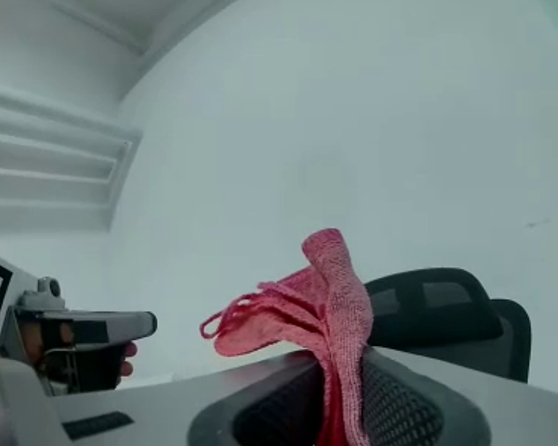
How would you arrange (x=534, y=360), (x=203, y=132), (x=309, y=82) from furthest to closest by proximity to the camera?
1. (x=203, y=132)
2. (x=309, y=82)
3. (x=534, y=360)

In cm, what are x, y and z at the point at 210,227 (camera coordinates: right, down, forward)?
(-26.9, 1.7, 92.8)

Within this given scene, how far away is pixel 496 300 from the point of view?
350 mm

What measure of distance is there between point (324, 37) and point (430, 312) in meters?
0.973

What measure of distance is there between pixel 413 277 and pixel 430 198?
0.231 meters

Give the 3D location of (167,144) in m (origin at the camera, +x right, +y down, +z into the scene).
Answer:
(-0.584, -0.396, 1.160)

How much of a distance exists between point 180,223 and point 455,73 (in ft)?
3.861

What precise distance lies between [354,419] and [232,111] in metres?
1.029

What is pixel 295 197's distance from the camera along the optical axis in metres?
0.733

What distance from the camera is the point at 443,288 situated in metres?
0.382

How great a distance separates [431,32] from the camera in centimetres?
51.3

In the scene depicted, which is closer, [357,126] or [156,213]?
[357,126]

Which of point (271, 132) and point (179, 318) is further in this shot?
point (179, 318)

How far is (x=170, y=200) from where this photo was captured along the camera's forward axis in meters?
1.095

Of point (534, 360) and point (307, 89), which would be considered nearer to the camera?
point (534, 360)

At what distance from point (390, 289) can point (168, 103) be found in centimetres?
140.7

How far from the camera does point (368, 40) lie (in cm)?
63.1

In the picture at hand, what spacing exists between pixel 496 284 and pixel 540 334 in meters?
0.205

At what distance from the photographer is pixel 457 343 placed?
14.53 inches

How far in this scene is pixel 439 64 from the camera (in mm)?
503

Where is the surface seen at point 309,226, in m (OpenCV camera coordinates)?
(0.091, 0.009, 0.702)

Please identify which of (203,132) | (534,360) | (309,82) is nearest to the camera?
(534,360)

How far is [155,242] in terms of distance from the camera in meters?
1.156
